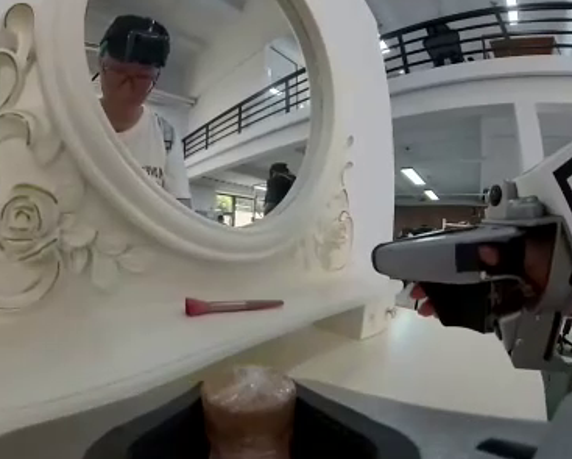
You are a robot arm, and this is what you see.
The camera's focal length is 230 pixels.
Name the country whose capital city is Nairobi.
Kenya

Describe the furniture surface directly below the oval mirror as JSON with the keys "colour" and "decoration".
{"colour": "cream white", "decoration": "carved roses and leaves"}

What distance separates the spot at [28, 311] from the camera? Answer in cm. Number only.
12.8

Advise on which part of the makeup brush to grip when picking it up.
Hold it by the handle, not the bristles

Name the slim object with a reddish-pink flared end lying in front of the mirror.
A makeup brush

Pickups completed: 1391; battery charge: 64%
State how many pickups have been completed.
1391 pickups

